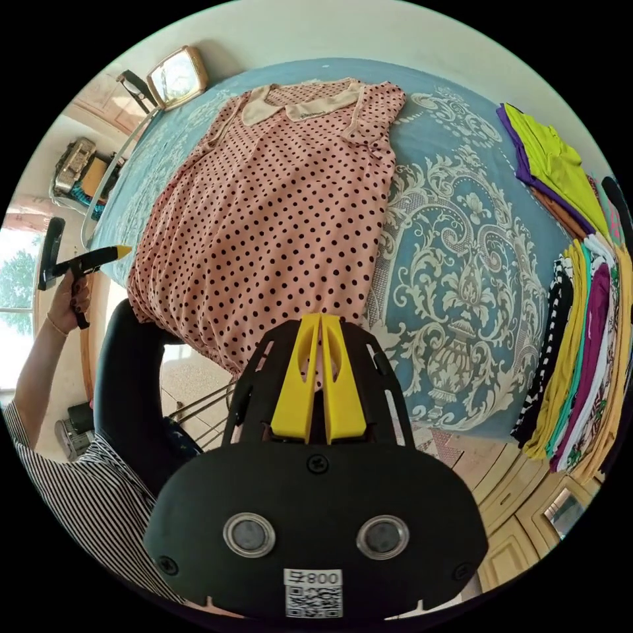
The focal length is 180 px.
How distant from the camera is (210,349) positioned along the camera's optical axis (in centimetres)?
35.0

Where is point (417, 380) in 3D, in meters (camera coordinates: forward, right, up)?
(0.252, 0.152, -0.091)

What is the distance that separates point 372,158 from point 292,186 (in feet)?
0.533

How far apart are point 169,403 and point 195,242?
1656 mm

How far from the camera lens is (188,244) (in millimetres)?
337

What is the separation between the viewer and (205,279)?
305 mm

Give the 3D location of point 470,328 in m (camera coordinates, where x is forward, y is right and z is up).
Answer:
(0.240, 0.246, -0.010)

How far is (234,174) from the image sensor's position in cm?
30.6

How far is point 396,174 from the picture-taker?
0.864ft

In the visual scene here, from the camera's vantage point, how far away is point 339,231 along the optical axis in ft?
0.883

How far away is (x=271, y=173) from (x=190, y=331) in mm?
368

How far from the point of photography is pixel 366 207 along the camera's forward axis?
261 mm

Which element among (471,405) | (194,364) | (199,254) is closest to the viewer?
(471,405)

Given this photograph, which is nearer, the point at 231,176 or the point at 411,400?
the point at 411,400

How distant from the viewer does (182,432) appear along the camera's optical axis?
0.398 metres

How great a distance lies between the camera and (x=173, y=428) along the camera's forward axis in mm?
385

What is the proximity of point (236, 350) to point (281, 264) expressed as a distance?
0.546 feet

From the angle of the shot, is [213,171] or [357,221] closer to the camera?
[357,221]

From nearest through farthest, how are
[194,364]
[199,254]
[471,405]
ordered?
[471,405]
[199,254]
[194,364]

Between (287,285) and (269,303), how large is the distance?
0.041 m

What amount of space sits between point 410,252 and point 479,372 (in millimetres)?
233

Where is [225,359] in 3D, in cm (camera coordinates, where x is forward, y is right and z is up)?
(31.3, -17.3, -6.9)

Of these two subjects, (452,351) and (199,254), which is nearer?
(452,351)
